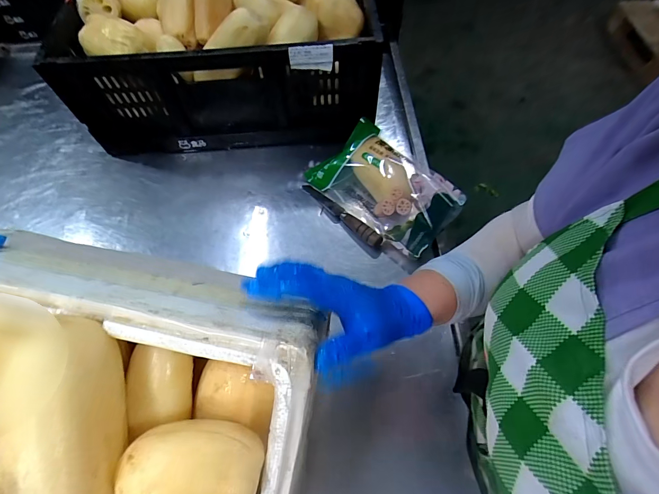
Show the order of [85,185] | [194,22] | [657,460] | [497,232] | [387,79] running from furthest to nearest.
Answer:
[387,79] → [85,185] → [194,22] → [497,232] → [657,460]

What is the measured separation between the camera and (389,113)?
0.839 meters

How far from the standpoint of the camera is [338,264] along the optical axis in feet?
2.135

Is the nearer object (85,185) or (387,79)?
(85,185)

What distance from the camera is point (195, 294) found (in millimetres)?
342

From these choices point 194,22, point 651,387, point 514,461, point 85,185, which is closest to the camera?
point 651,387

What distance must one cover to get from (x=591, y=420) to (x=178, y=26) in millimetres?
815

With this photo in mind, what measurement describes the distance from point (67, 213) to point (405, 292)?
74.1 centimetres

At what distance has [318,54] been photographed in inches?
23.62

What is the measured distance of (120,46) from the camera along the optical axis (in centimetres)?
59.7

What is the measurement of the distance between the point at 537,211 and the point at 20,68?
129.1 cm

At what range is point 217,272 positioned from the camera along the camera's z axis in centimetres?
43.1

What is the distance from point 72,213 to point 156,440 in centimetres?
66.0

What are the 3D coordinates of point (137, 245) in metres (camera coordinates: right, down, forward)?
(-0.374, -0.003, 0.671)

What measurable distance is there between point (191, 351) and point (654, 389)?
29.9cm

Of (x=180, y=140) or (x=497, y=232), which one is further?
(x=180, y=140)

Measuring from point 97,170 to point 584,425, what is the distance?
0.930m

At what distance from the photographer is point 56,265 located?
0.364 m

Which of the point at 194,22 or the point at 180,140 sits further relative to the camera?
the point at 180,140

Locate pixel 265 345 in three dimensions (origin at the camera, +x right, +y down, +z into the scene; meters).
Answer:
(-0.050, 0.077, 0.267)

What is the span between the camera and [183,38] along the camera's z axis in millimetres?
638

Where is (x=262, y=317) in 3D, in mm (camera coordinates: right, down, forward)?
(-60, 63, 310)

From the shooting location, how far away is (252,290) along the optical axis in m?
0.316
